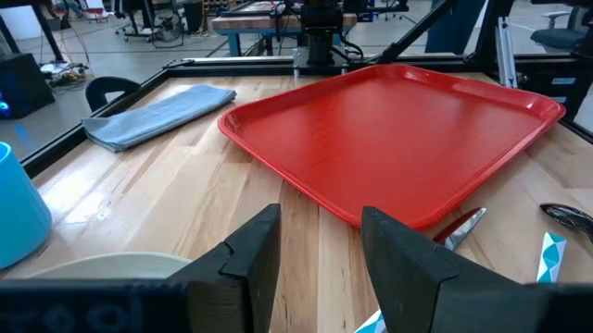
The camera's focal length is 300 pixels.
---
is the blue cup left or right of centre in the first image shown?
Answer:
Left.
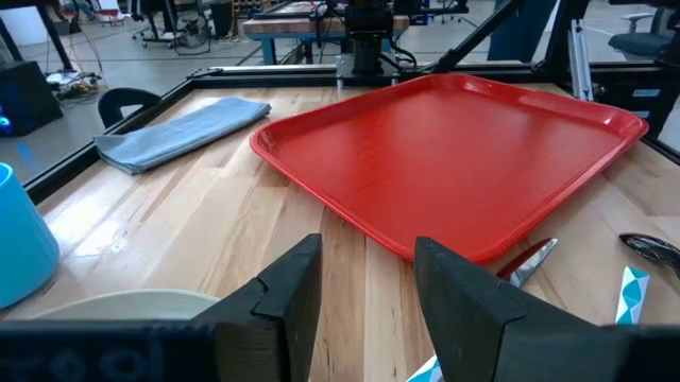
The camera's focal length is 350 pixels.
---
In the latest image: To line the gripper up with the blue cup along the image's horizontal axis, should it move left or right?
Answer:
Left.
